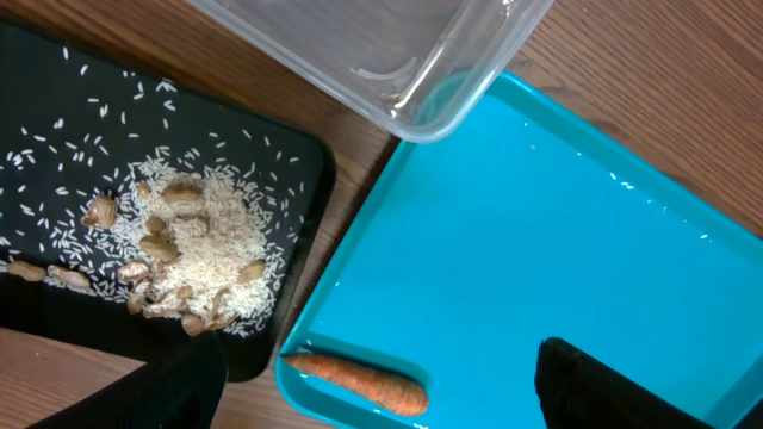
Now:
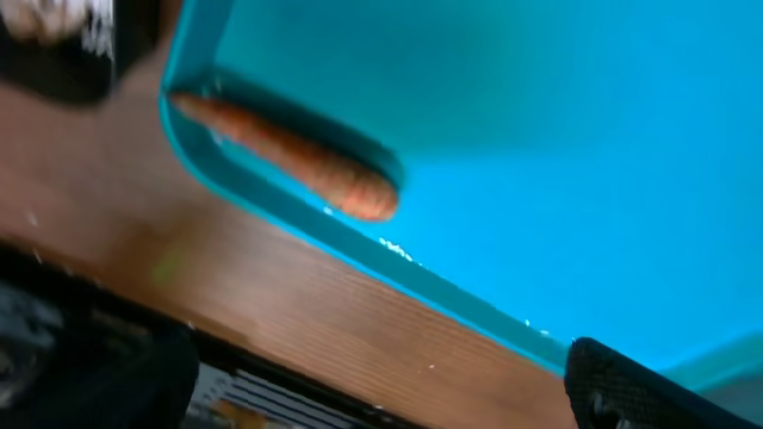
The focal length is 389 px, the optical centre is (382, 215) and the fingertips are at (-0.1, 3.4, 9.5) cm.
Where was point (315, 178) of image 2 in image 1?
[377, 395]
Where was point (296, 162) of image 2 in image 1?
[365, 387]
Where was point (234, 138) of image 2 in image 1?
[324, 378]
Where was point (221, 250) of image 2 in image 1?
out of view
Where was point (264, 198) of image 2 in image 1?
[339, 413]
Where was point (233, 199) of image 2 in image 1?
[320, 419]
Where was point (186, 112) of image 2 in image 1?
[296, 368]
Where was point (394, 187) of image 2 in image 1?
[423, 389]
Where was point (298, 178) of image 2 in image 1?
[366, 396]
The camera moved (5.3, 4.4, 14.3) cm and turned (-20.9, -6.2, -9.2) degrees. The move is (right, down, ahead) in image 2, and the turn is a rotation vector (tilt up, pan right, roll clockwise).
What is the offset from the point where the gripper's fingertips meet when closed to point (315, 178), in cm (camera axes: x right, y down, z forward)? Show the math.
In image 1: (377, 395)
Lens distortion: small
With the camera's turn undone = (377, 395) rotated by (20.9, 6.2, 9.2) degrees = (403, 243)
Parallax in x = 403 - 315 = 88 px
Pixels from centre = 403 - 382 = 21 px
Depth = (focal length · move right - pixels from centre · move ahead) / parallax = (389 · 5.3 - 21 · 14.3) / 88 = (2061.7 - 300.3) / 88 = 1761.4 / 88 = 20.0 cm
Right of the camera = (x - centre x) · depth / focal length = (315 - 382) · 20.0 / 389 = -3.4 cm
Down from the camera = (y - centre y) · depth / focal length = (178 - 215) · 20.0 / 389 = -1.9 cm
From the fingertips = (right, down, depth) - fingertips = (-3.4, -1.9, 20.0) - (-0.1, 3.4, 9.5) = (-3.3, -5.3, 10.5) cm
Between the fingers? no
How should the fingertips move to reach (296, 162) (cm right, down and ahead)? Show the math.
In image 1: (365, 387)
Lens distortion: small
With the camera's turn undone = (365, 387) rotated by (20.9, 6.2, 9.2) degrees = (393, 234)
Parallax in x = 393 - 296 = 97 px
Pixels from centre = 393 - 382 = 11 px
Depth = (focal length · move right - pixels from centre · move ahead) / parallax = (389 · 5.3 - 11 · 14.3) / 97 = (2061.7 - 157.3) / 97 = 1904.4 / 97 = 19.6 cm
Right of the camera = (x - centre x) · depth / focal length = (296 - 382) · 19.6 / 389 = -4.3 cm
Down from the camera = (y - centre y) · depth / focal length = (162 - 215) · 19.6 / 389 = -2.7 cm
From the fingertips = (right, down, depth) - fingertips = (-4.3, -2.7, 19.6) - (-0.1, 3.4, 9.5) = (-4.2, -6.1, 10.1) cm
Between the fingers? no
